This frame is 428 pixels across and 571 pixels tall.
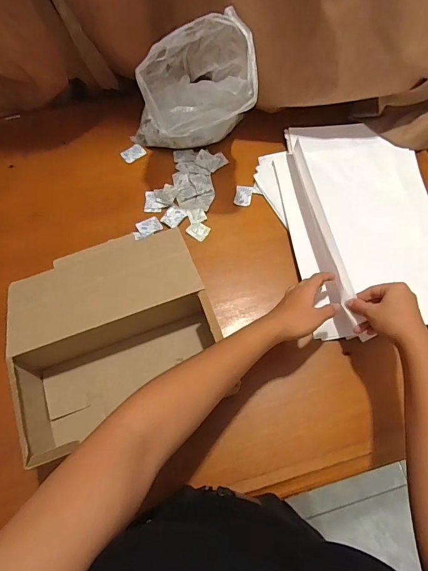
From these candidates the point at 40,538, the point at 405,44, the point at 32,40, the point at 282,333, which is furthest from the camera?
the point at 32,40

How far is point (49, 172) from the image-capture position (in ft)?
2.333

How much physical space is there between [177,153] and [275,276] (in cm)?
30.9

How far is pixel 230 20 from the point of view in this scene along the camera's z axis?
1.523ft

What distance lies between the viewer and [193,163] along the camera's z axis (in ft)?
2.309

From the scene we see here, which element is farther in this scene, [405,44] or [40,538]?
[405,44]

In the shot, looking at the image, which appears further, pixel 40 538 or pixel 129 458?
pixel 129 458

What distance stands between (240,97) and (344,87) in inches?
9.06

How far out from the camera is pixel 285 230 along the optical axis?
64.1 centimetres

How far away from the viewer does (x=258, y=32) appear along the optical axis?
54.4cm

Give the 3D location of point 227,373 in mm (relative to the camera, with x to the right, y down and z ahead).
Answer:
(15, 92, 386)

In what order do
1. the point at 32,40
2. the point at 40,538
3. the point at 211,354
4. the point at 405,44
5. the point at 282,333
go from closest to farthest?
the point at 40,538, the point at 211,354, the point at 282,333, the point at 405,44, the point at 32,40

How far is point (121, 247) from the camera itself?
0.603 m

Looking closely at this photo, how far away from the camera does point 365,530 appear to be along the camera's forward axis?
1.104 meters

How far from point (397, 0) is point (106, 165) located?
1.703 ft

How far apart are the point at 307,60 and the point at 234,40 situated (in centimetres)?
16.0

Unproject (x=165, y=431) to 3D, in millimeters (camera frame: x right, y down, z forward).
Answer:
(-41, 126, 321)

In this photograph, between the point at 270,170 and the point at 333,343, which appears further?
the point at 270,170

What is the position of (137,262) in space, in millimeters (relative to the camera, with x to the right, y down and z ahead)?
(-117, -36, 582)

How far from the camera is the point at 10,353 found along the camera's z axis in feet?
1.634

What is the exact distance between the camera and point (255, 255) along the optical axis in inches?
25.01

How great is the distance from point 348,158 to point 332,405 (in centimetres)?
44.5

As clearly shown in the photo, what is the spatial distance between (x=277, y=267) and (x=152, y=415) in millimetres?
366
